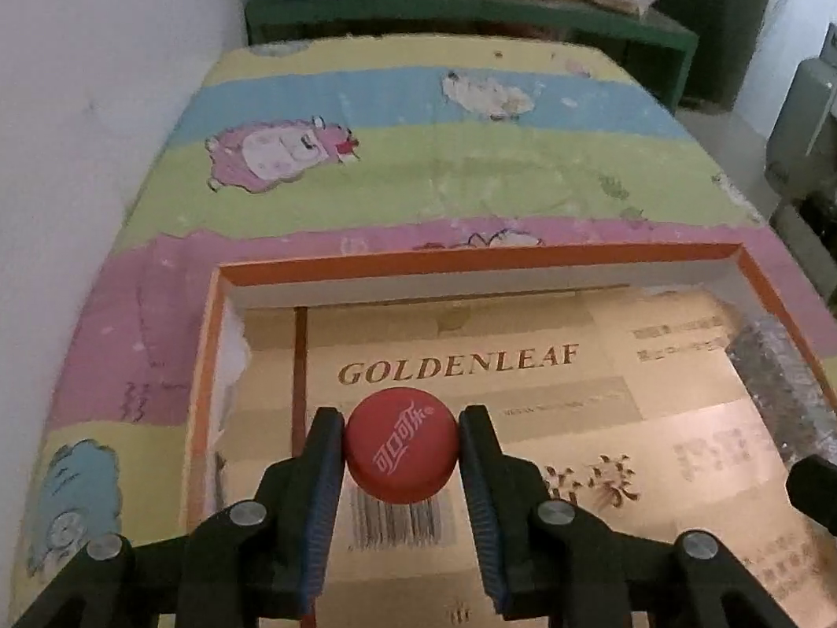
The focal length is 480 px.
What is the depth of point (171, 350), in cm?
22.0
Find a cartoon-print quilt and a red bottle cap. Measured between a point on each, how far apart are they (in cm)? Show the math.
Cartoon-print quilt: pixel (354, 145), depth: about 35.0 cm
Red bottle cap: pixel (398, 436), depth: about 11.4 cm
Offset in the image plane: about 15.1 cm
Depth offset = 35.0 - 11.4 = 23.6 cm
Straight-line distance = sqrt(offset in the image plane^2 + depth offset^2) = sqrt(15.1^2 + 23.6^2) = 28.0 cm
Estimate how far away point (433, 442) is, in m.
0.114
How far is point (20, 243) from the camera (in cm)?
18.3
